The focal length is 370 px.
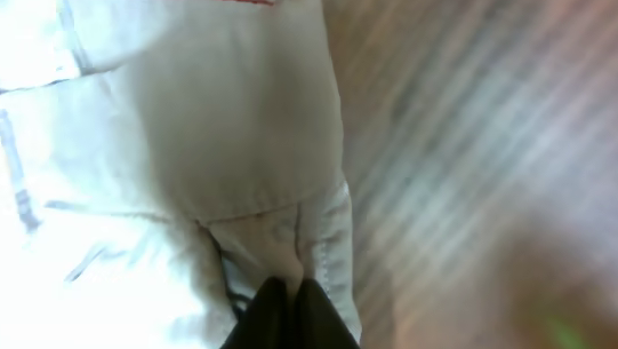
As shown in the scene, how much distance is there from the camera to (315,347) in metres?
0.061

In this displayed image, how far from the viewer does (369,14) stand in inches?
4.98

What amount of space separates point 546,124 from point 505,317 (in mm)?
101

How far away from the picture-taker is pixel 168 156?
0.155 meters

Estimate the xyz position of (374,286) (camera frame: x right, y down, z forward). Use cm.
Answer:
(3.1, 5.4, 18.3)

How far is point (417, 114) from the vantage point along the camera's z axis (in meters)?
0.143

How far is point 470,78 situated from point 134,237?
6.06 inches

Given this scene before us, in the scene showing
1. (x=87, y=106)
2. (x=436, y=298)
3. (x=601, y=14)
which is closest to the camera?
(x=601, y=14)

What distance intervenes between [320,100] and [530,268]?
12.4 cm

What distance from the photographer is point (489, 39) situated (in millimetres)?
129

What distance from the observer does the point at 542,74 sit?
134 mm

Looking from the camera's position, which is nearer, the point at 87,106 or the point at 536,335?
the point at 87,106

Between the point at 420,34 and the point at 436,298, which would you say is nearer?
the point at 420,34

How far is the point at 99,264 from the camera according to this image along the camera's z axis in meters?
0.171

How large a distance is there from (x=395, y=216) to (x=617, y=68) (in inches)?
3.72

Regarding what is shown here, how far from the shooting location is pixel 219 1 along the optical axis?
0.415ft

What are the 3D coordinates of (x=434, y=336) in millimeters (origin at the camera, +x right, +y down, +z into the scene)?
(65, 84, 197)

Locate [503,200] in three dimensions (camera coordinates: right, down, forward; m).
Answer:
(0.081, 0.011, 0.158)

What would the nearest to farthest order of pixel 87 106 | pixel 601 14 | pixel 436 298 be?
pixel 601 14 < pixel 87 106 < pixel 436 298

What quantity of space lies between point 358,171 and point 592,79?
89 mm

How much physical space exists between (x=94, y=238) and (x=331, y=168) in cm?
11.2

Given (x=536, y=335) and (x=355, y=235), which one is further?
(x=536, y=335)

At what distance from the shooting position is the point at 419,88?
138 mm
